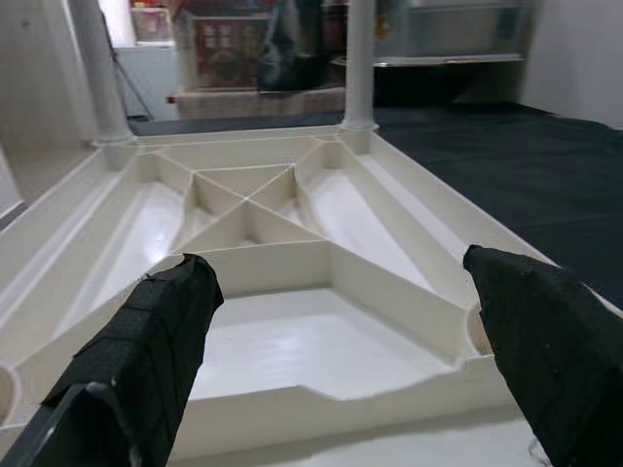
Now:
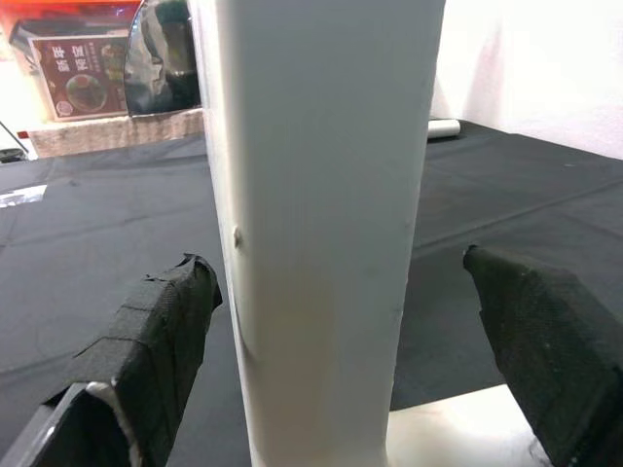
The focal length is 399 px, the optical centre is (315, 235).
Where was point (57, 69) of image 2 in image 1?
[205, 45]
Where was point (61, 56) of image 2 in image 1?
[211, 34]
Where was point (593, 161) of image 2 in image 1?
out of view
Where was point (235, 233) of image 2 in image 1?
moved
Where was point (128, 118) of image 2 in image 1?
[256, 93]
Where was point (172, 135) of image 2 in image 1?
[291, 112]
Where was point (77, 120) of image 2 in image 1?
[214, 91]
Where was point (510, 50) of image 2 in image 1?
out of view
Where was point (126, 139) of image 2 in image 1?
[251, 112]
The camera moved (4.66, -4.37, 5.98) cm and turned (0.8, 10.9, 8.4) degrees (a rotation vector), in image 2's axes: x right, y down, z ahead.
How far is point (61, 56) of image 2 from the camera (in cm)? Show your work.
Same point in image 1: (211, 34)
Lens distortion: small
With the camera's turn undone = (211, 34) rotated by (-0.8, -10.9, -8.4) degrees = (95, 50)
Parallax in x = 95 - 61 = 34 px
Pixels from centre = 95 - 315 = -220 px
Depth = (focal length * move right - pixels from centre * move ahead) / parallax = (399 * 4.66 - (-220) * 5.98) / 34 = (1859.34 - (-1315.6)) / 34 = 3174.94 / 34 = 93.4 cm
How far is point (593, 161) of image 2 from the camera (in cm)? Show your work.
Same point in image 1: out of view, so can't triangulate
Depth by eye: about 49.4 cm
